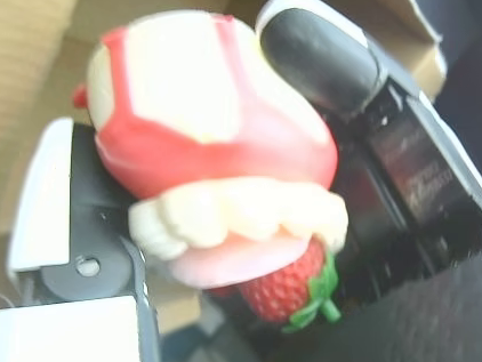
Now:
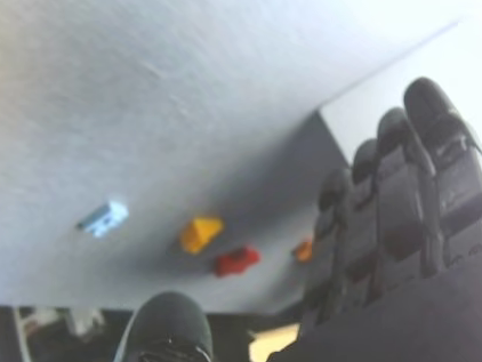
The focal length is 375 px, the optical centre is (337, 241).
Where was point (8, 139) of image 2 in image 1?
out of view
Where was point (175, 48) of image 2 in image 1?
out of view
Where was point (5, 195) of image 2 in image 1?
out of view
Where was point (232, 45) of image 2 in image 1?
out of view
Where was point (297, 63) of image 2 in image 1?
out of view
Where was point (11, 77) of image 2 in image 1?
out of view
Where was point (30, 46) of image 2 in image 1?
out of view
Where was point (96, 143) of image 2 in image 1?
out of view
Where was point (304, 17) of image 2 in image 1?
out of view
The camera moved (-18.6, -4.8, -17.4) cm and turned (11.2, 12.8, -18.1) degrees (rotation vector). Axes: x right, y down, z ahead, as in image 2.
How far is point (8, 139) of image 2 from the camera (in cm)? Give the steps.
In image 1: out of view, so can't triangulate
Estimated depth ≈ 21.1 cm
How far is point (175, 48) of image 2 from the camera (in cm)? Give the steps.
In image 1: out of view, so can't triangulate
Estimated depth ≈ 20.9 cm
